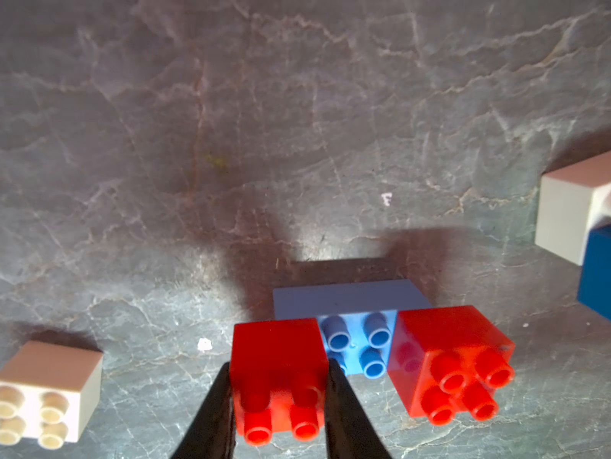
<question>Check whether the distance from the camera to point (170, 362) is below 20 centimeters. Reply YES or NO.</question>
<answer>YES</answer>
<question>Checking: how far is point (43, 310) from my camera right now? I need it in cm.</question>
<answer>9.9 centimeters</answer>
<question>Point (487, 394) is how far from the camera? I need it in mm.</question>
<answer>100 millimeters</answer>
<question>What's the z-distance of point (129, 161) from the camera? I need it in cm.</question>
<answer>8.4 centimeters</answer>
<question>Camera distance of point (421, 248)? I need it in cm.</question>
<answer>12.1 centimeters</answer>
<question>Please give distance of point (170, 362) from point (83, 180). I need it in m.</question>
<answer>0.087 meters</answer>
